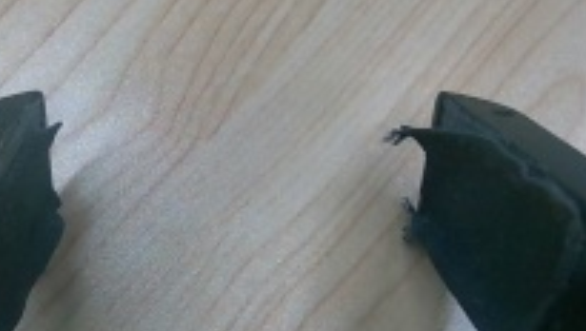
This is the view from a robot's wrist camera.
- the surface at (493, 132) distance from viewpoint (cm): 8.4
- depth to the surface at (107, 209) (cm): 10.3
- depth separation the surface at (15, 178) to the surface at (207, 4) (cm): 4.9
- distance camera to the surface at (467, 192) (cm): 8.7
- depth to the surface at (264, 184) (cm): 10.9
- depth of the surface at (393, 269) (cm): 10.6
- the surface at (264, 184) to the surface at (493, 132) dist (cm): 4.0
